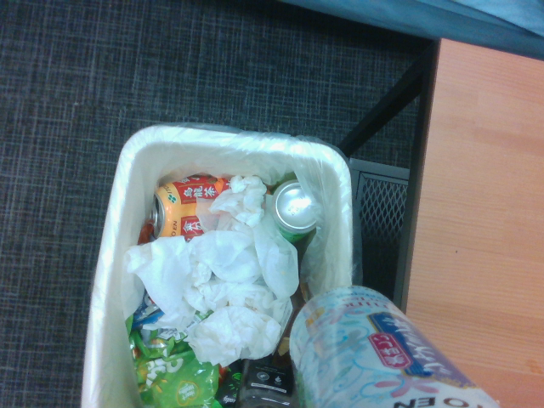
In this image, is the surface at (488, 156) over 28 centimetres away from the camera? (yes/no)

Yes

Of the surface at (266, 365) and the surface at (445, 348), which sits deeper in the scene?

The surface at (266, 365)

How far do you reckon the surface at (520, 91) is from the surface at (445, 348)? (in centimeters) Write numbers in words.

Twenty-two centimetres

Which of the surface at (138, 320) or the surface at (96, 351) is the shorter distance from the camera?

The surface at (96, 351)

How far is the surface at (488, 156) to the surface at (138, 320)? (in centimeters) Write numbers in words.

Thirty-six centimetres

I'm trying to figure out if the surface at (520, 91) or the surface at (213, 325) is closer to the camera. Which?

The surface at (520, 91)

